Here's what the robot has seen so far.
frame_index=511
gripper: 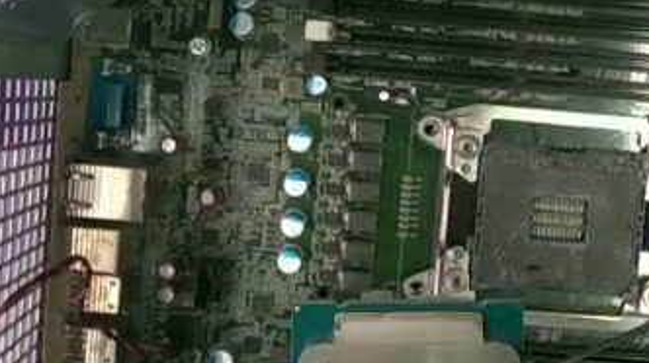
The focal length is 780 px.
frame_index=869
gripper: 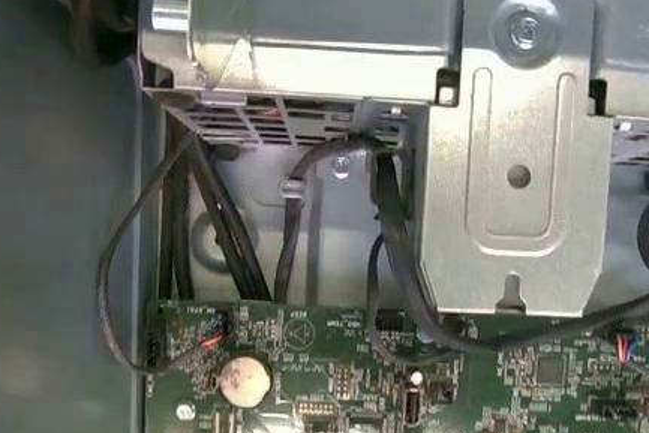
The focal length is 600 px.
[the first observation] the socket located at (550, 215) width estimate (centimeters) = 5.8
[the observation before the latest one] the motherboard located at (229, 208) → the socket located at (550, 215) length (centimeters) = 11.2
